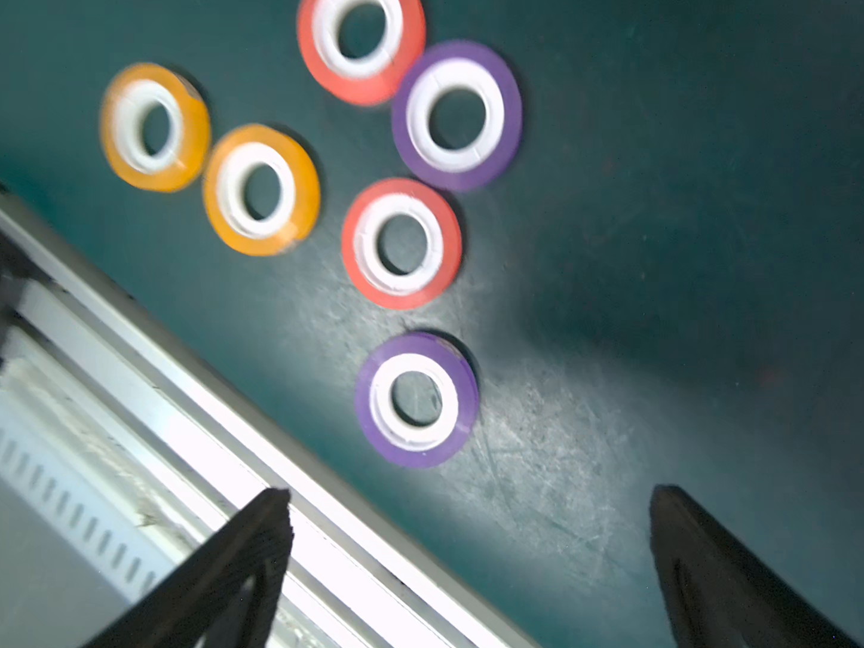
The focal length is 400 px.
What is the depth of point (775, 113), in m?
0.148
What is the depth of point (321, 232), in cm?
18.8
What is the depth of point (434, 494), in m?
0.185
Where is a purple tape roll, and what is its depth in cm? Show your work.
Position in the image: (455, 65)
Opposite edges: (392, 116), (522, 116)
Span in the image = 522 - 392 = 130 px
Actual span: about 5.5 cm
Distance from the camera = focal length * actual span / span in the image = 400 * 5.5 / 130 = 16.9 cm
